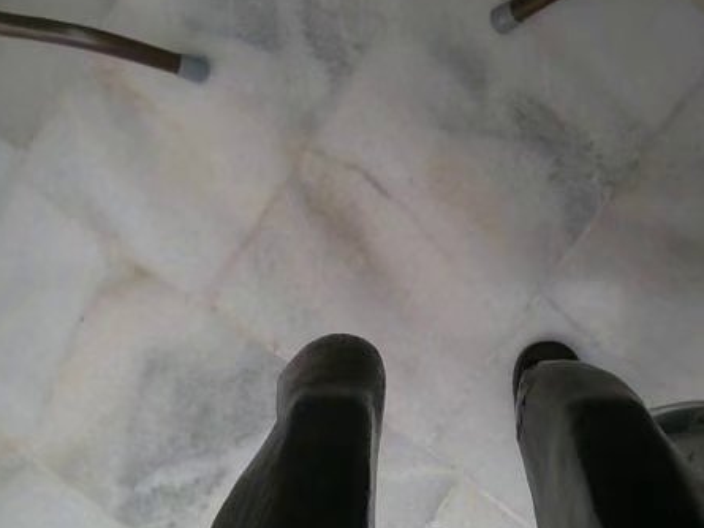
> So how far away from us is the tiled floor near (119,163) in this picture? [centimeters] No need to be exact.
71 cm from the camera.
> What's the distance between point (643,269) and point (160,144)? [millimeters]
Roughly 506 mm.
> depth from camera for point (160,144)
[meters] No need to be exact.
The camera is 0.70 m from point (160,144).
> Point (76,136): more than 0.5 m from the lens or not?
Yes.
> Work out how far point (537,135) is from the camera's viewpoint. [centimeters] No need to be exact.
Estimated at 62 cm.
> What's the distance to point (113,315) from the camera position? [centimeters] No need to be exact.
The depth is 71 cm.
